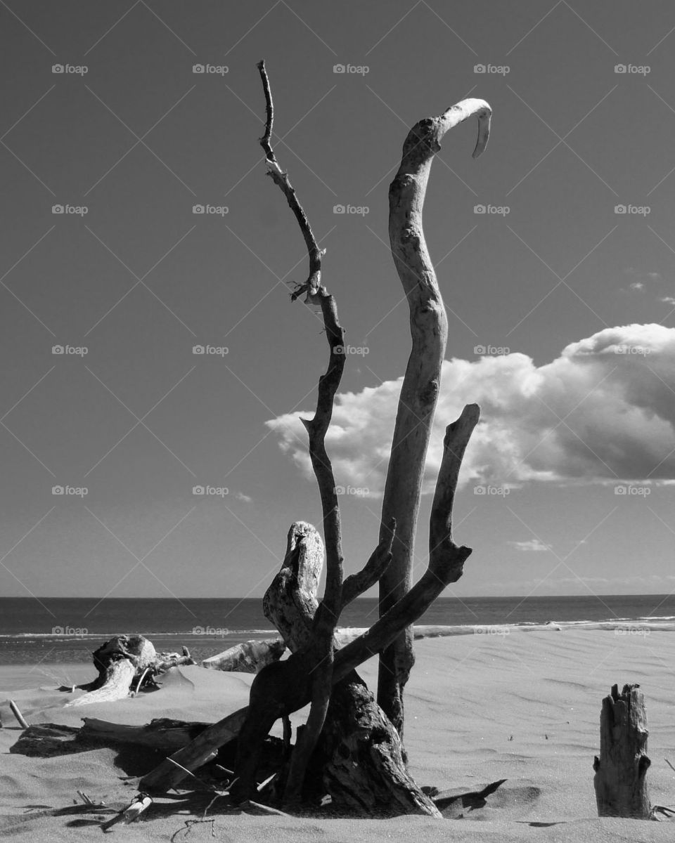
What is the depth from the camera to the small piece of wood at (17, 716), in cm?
650.4
